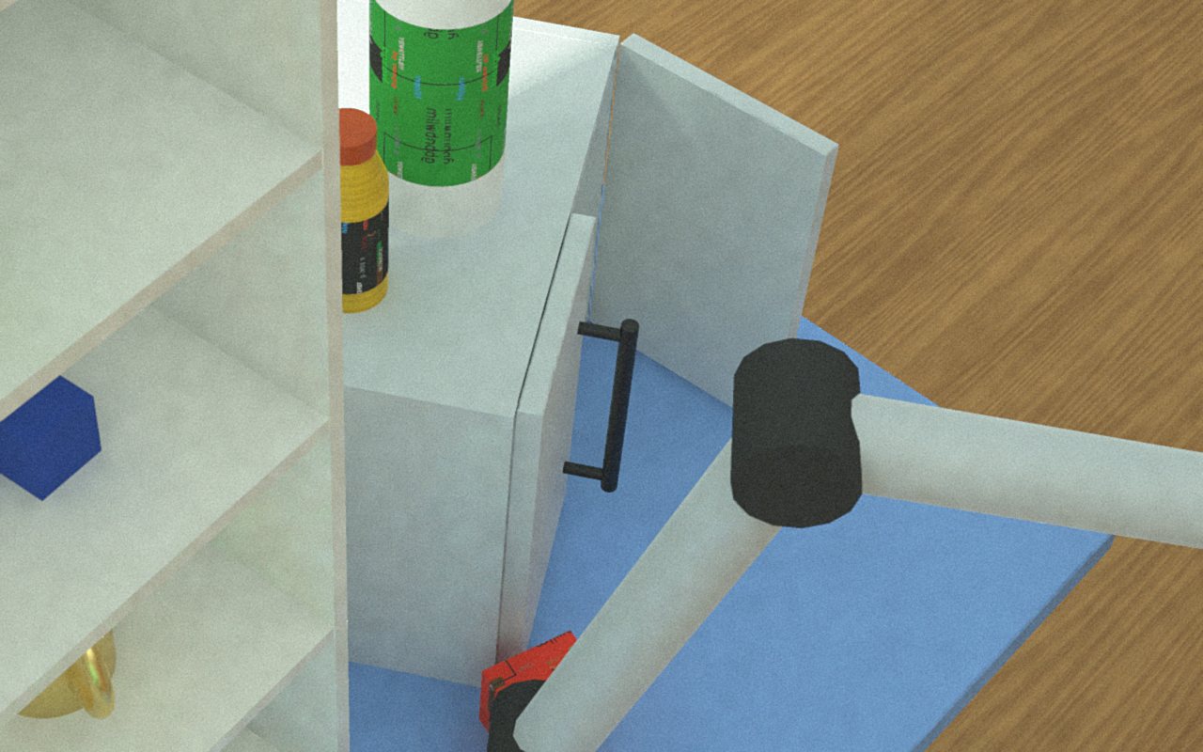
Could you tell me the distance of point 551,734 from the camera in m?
1.096

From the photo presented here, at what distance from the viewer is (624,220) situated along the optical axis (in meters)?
1.411

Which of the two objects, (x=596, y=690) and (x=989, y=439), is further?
(x=596, y=690)

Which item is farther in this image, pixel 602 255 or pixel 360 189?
pixel 602 255

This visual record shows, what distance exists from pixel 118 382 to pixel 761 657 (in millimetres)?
506

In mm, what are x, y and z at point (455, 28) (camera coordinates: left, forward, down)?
(75, 1073, -177)

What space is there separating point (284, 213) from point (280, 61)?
0.277ft

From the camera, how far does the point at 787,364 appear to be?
36.31 inches

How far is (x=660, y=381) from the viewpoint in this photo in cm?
147.3

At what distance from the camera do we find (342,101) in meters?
1.255

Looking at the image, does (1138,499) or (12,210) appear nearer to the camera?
(12,210)

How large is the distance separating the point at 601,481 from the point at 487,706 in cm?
16.6

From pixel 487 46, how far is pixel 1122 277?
1922 mm

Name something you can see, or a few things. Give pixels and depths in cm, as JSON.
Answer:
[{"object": "block", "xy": [49, 437], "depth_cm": 90.9}]

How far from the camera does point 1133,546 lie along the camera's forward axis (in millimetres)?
2546

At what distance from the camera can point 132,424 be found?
3.159 feet

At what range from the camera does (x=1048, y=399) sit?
2695 mm

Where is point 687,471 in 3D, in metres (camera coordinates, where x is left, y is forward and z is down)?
(-0.058, 1.420, 0.064)
